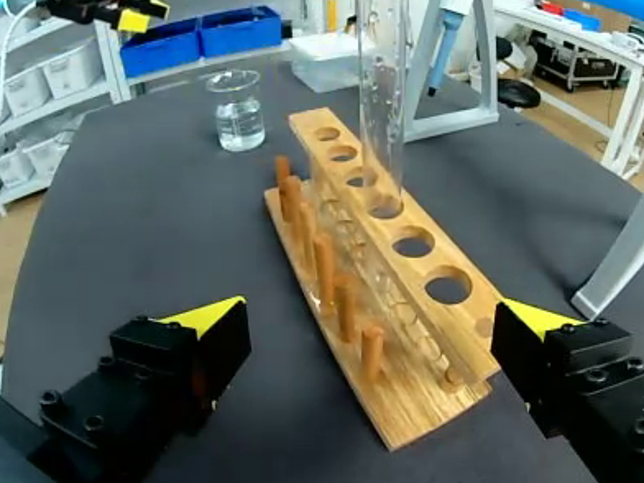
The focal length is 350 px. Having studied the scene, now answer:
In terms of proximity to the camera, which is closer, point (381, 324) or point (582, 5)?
point (381, 324)

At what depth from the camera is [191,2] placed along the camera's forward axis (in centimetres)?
168.8

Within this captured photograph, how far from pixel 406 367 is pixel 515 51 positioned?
9.401 ft

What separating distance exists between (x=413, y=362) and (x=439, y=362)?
1.6 centimetres

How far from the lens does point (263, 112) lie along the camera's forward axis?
478mm

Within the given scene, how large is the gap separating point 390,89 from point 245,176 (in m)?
0.26

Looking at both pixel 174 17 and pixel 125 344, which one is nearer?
pixel 125 344

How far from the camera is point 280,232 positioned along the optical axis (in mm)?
290

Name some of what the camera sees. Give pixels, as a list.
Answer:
- wooden rack [377, 273]
- clear test tube [383, 86]

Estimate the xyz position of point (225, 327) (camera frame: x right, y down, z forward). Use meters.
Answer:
(-0.029, 0.027, 0.100)

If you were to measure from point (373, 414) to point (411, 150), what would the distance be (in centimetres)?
29.7

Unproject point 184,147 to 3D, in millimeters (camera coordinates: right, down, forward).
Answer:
(-186, -117, 425)

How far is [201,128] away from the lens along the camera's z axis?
457 mm

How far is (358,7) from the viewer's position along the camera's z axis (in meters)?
0.11

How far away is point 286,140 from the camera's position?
0.41 m

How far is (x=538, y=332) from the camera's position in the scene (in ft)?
0.26

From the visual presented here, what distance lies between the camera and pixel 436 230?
170mm

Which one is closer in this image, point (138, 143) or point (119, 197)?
point (119, 197)
